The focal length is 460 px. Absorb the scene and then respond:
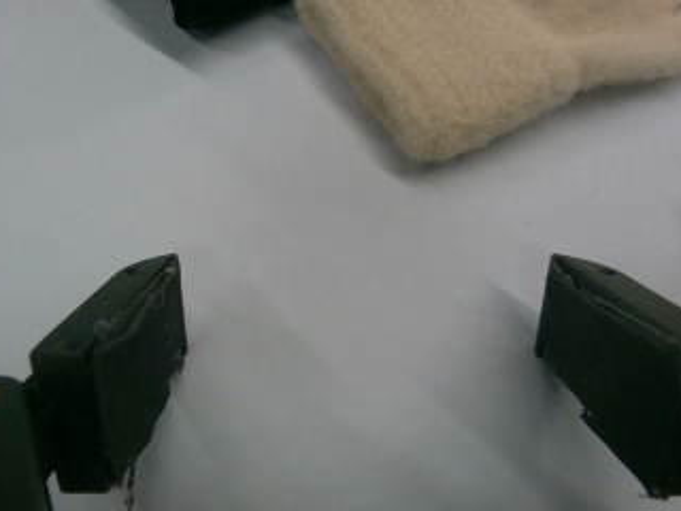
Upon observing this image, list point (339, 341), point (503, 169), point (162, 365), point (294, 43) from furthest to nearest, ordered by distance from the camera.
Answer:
1. point (294, 43)
2. point (503, 169)
3. point (339, 341)
4. point (162, 365)

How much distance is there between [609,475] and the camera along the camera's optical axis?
0.092 m

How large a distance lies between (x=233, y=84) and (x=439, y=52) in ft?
0.199

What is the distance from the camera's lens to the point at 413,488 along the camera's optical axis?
90mm

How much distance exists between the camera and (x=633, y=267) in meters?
0.114

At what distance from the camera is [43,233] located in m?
0.112

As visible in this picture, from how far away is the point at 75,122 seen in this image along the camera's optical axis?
13.0cm

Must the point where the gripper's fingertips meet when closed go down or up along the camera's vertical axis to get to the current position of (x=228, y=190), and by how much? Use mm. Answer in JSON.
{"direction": "up", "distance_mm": 26}

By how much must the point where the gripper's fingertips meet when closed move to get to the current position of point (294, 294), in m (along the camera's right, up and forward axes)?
(-0.015, -0.001, -0.005)

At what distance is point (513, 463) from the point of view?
0.305 feet

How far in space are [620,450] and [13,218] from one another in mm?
138

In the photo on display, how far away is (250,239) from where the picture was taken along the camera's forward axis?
11.4 cm

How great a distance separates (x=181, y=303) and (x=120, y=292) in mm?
22

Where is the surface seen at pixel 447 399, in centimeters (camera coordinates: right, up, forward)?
(2.3, -3.0, 9.8)

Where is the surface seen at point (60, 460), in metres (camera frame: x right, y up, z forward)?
(-0.038, -0.028, 0.061)

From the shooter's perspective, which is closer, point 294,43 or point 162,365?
point 162,365

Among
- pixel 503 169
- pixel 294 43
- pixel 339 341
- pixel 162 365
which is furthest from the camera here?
pixel 294 43

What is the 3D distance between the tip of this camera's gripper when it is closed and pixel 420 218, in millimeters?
25

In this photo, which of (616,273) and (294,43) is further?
(294,43)

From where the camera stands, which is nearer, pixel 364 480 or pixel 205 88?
pixel 364 480

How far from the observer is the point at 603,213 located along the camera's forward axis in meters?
0.121

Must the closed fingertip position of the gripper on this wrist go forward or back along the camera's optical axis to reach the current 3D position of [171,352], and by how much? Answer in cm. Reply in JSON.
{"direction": "back", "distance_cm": 3.0}

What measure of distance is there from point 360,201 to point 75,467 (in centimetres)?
8.4

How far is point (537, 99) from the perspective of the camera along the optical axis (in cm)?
12.2

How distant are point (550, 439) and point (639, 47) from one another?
0.110 m

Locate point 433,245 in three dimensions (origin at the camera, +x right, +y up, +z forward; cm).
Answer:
(2.3, 0.2, 11.5)

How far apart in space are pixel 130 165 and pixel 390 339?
0.083 m
